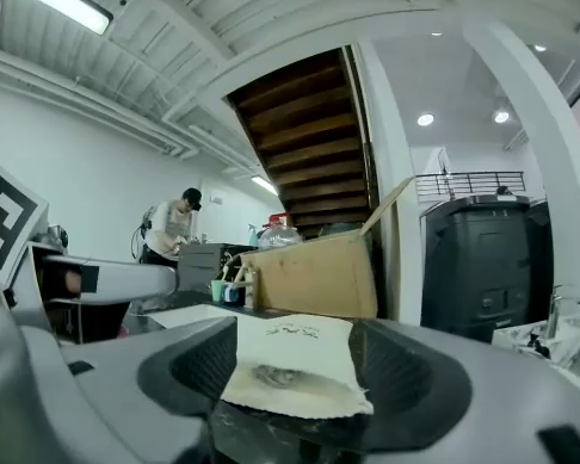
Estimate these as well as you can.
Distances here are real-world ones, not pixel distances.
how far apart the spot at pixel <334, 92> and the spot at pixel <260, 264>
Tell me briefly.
Just about 1.77m.
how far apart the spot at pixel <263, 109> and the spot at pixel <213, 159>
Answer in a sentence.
They're about 1.73m apart.
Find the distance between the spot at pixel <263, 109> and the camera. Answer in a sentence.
The camera is 1.80m from the spot at pixel <263, 109>.
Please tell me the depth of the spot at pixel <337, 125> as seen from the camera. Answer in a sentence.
It's 1.68m away.
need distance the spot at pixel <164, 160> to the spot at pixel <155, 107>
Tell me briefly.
About 0.76m.
